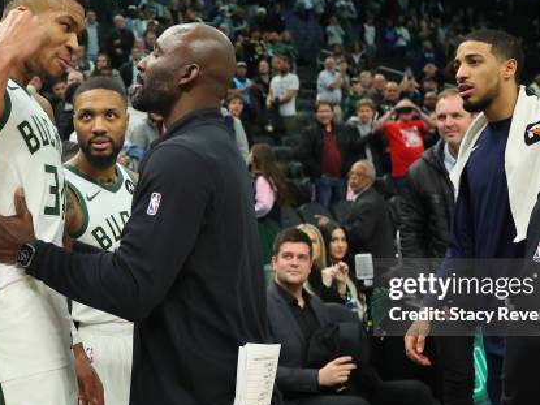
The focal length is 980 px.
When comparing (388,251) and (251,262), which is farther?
(388,251)

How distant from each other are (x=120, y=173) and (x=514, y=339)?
87.8 inches

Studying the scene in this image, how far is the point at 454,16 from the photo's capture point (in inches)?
1100

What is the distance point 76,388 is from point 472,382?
2.45 metres

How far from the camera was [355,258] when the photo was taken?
7.28 m

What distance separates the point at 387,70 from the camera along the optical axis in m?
20.8

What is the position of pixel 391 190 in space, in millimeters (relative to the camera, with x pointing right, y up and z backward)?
(1342, 130, -10830)

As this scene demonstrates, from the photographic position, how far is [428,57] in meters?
21.5

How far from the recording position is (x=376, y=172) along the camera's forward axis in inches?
461

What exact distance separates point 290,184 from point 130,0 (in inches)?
340

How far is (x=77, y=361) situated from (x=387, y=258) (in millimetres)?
5368

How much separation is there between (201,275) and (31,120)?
72 centimetres

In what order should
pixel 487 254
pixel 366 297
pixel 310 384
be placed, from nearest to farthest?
pixel 487 254, pixel 310 384, pixel 366 297

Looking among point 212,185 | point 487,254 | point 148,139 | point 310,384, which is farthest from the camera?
point 148,139

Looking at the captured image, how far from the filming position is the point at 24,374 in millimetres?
2807

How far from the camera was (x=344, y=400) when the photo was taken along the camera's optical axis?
16.9 feet

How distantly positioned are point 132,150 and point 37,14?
5.76 meters

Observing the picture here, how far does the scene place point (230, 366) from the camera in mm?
2788

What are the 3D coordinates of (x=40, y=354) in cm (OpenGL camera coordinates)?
(-66, -44, -284)

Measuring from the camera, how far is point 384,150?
456 inches

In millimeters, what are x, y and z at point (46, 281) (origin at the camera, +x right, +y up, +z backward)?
(-618, -219, -2727)

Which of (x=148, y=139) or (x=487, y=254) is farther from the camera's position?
(x=148, y=139)
